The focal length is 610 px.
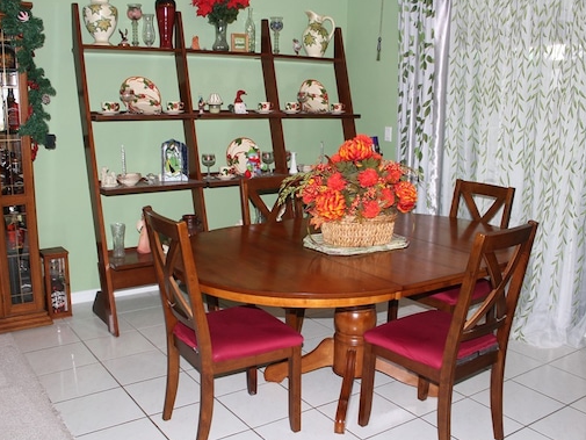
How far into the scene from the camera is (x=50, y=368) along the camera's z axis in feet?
10.4

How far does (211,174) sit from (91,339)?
1.47 m

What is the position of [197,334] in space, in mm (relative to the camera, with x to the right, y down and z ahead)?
(-360, 434, 2295)

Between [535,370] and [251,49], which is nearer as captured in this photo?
[535,370]

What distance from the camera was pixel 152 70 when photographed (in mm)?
4214

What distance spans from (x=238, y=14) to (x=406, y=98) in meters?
1.38

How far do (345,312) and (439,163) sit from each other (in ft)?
5.75

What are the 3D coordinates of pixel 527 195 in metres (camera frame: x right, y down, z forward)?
(1.42, -0.15, 3.64)

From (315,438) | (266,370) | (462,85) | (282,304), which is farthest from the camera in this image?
(462,85)

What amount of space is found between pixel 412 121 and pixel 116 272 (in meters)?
2.26

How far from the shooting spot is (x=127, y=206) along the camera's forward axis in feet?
14.1

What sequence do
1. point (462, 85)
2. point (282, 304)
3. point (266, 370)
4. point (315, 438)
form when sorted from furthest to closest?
point (462, 85) > point (266, 370) > point (315, 438) > point (282, 304)

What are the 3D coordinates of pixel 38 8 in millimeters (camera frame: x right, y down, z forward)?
(-1577, -1311, 3790)

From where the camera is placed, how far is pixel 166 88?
14.1 ft

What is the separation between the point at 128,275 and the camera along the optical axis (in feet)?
12.6

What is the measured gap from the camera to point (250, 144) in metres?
4.46

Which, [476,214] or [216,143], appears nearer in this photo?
[476,214]

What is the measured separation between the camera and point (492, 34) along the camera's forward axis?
3.71 meters

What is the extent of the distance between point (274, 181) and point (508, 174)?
1.45 meters

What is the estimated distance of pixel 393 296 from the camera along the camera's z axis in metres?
2.20

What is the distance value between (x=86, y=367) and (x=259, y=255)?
1.27m

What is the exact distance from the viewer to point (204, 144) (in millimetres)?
4512

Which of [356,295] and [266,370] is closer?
[356,295]
